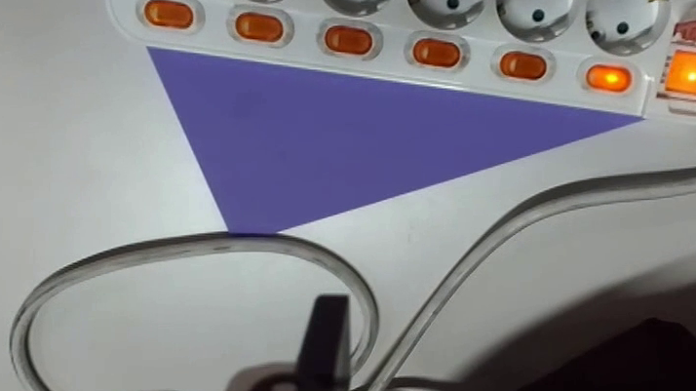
How far is the spot at pixel column 318, row 320 from me, looking through this camera? Measure in centimeters. About 14.3 cm.
Determine whether the large glowing main switch near column 692, row 72 is located at a distance greater than 50 cm from the camera. (Y/N) N.
Determine the distance from the large glowing main switch near column 692, row 72 to the lit orange rocker switch near column 608, row 76. Measure in centimeters. The distance is about 4.1 cm.
Looking at this photo, is the spot at pixel column 400, row 118 or the white power strip near column 398, row 22 farther from where the picture was taken? The spot at pixel column 400, row 118 is the farther one.
